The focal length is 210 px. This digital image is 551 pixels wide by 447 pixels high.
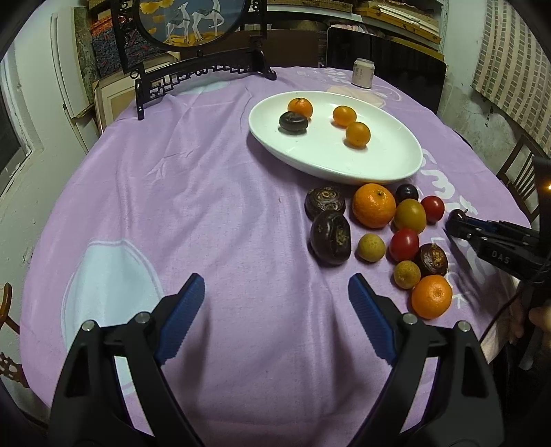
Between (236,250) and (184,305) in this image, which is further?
(236,250)

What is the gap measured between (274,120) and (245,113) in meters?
0.073

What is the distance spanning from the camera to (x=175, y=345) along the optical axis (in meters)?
0.069

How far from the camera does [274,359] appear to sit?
0.400 feet

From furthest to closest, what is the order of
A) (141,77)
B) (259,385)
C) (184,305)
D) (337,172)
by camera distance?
(141,77)
(337,172)
(259,385)
(184,305)

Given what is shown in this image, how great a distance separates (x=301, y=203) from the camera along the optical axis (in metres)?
0.214

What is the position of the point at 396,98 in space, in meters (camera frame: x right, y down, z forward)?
(0.345, -0.339, 0.455)

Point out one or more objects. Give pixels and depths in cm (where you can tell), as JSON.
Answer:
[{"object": "wooden chair", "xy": [523, 172]}, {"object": "black carved stand", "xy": [200, 69], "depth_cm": 44.2}, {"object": "pale can", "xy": [362, 72], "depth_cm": 47.0}]

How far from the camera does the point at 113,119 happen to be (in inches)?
37.54

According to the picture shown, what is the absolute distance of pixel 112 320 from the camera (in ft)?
0.408

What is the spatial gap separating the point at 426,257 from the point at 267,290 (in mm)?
146

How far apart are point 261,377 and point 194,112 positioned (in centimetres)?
42.9

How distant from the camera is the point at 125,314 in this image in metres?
0.130

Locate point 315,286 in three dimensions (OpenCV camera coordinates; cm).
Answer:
(3.2, 5.4, 15.8)

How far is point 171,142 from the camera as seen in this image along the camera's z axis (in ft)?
0.944

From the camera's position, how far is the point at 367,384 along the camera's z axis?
10.4cm

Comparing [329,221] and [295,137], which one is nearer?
[329,221]
